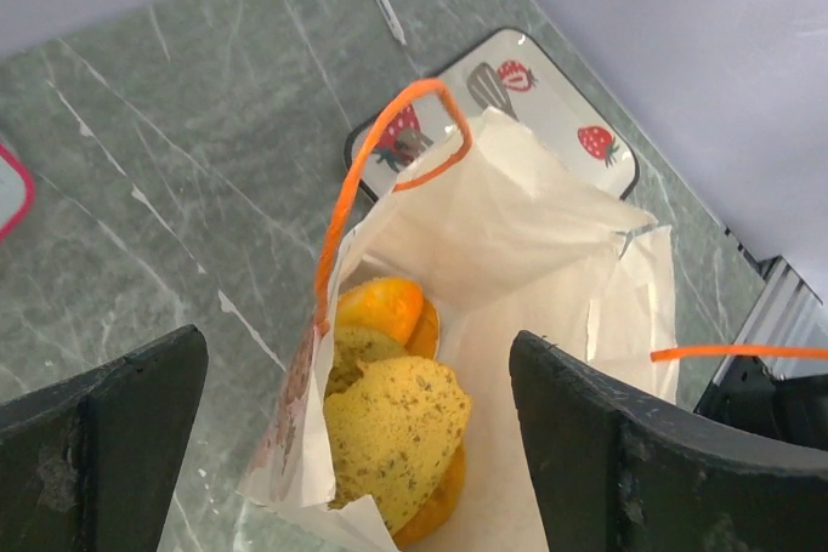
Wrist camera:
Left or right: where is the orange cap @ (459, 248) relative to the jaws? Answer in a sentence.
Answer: I can't find the orange cap in this picture.
